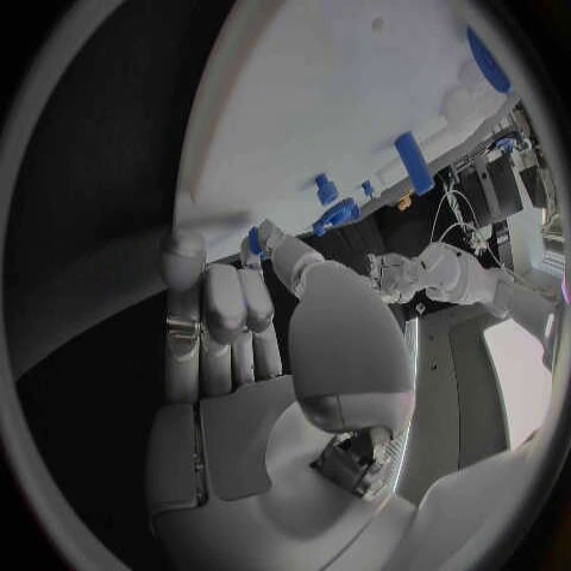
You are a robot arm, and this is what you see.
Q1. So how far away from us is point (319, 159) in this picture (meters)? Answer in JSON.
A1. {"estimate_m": 0.082}

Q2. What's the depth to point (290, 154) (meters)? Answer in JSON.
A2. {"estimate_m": 0.065}

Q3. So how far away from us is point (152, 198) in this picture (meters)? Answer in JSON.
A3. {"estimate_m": 0.069}

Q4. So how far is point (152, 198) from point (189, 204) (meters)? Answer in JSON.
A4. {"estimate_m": 0.023}

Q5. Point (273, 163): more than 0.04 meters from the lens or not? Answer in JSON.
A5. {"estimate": true}

